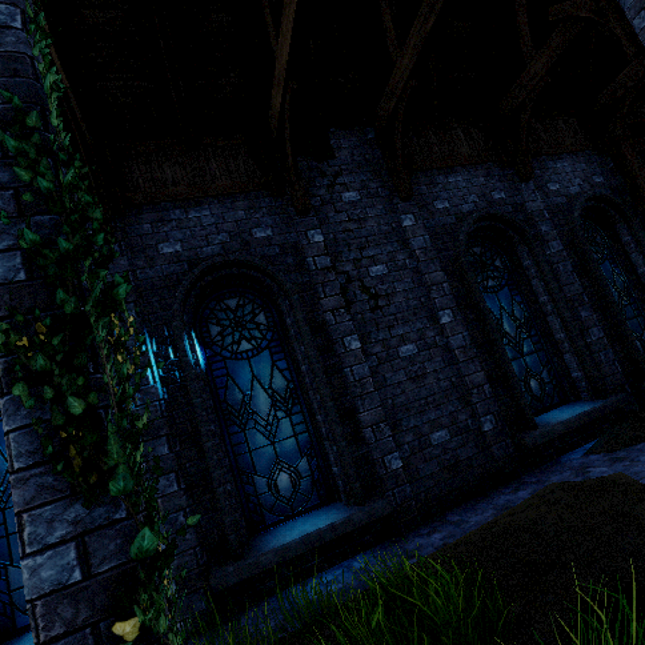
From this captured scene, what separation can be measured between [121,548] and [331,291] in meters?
5.24

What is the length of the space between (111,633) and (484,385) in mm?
6301

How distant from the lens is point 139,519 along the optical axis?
2.39 meters

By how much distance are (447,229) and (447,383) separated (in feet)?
9.84

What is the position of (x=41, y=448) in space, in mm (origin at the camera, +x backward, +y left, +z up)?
(-2285, 1396, -633)

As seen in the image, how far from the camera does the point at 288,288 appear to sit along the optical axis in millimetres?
6687

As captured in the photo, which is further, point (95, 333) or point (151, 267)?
point (151, 267)

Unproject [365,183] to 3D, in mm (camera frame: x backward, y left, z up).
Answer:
(-7961, -838, 2608)

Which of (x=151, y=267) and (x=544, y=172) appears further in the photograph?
(x=544, y=172)

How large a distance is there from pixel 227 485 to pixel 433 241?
5.41 meters

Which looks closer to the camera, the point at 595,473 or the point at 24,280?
the point at 24,280

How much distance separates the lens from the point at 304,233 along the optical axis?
7278 mm

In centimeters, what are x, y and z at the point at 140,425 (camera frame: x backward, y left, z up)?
(-269, 108, -62)

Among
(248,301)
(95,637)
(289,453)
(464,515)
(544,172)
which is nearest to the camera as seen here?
(95,637)

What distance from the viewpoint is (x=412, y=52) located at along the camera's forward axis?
21.5 ft

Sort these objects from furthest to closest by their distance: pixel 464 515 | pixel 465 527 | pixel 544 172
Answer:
pixel 544 172
pixel 464 515
pixel 465 527

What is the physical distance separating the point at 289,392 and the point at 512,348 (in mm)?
4410

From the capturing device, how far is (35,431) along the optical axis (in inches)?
90.8

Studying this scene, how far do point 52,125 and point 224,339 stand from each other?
427 centimetres

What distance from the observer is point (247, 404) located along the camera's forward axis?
21.9 feet

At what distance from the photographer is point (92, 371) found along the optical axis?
247 centimetres

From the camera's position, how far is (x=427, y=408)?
6844 mm

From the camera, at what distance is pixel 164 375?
620cm
